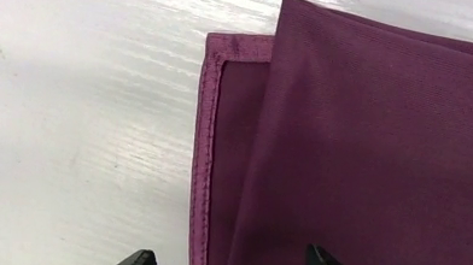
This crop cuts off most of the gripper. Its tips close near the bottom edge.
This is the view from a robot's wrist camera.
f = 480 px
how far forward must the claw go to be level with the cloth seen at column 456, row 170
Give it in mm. Approximately 23 mm.
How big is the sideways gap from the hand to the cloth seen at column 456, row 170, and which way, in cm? 7.3 cm right or so.
